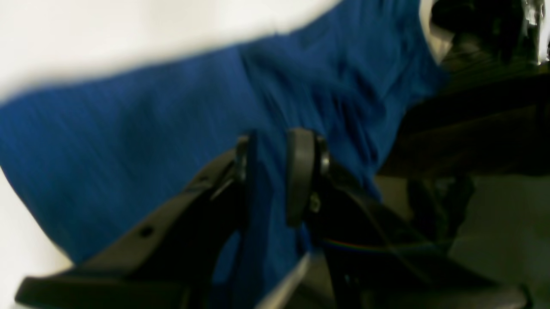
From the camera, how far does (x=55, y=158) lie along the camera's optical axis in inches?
4.71

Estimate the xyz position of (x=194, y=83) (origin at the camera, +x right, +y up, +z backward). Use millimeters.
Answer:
(-60, 52, -163)

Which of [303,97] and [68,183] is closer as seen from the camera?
[68,183]

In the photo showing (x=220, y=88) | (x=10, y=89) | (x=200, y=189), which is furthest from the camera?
(x=220, y=88)

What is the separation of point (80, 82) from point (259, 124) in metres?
0.11

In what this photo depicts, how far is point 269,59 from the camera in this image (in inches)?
7.39

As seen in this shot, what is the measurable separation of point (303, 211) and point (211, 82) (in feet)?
0.40

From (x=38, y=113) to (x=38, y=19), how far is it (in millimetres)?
52

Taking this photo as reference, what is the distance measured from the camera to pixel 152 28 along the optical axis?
15.3cm

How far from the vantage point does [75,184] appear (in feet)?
0.40

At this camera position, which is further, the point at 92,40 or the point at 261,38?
the point at 261,38

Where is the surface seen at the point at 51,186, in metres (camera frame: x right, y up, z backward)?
(-0.117, -0.015, -0.118)

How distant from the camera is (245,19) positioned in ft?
0.64

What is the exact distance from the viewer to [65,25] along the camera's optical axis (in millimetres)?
128

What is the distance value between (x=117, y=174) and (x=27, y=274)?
0.198ft

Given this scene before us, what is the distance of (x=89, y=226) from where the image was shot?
0.12 meters

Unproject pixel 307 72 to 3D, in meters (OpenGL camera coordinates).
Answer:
(0.024, 0.072, -0.198)

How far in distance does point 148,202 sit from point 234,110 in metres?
0.08

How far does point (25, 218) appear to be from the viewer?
4.43 inches

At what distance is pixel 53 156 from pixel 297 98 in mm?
160

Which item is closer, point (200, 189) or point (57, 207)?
point (200, 189)

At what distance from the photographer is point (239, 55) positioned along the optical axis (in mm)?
182

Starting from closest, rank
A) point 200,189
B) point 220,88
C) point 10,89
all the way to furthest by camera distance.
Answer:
point 200,189 < point 10,89 < point 220,88
